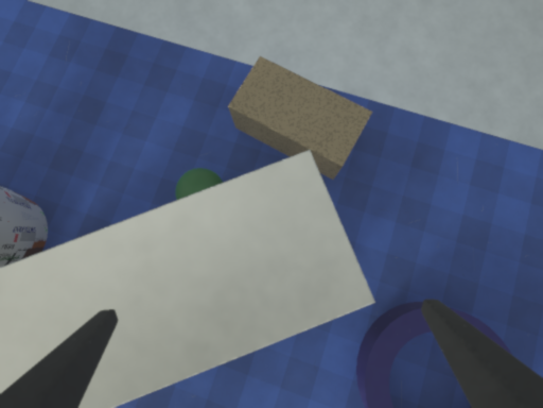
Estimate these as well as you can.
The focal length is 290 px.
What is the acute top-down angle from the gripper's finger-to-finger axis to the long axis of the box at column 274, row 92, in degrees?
Roughly 31°

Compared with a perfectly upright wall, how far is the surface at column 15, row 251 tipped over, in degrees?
Roughly 7°

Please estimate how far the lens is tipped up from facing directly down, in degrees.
Roughly 10°

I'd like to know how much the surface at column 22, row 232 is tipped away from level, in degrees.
Roughly 83°

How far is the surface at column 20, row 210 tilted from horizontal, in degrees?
Roughly 83°

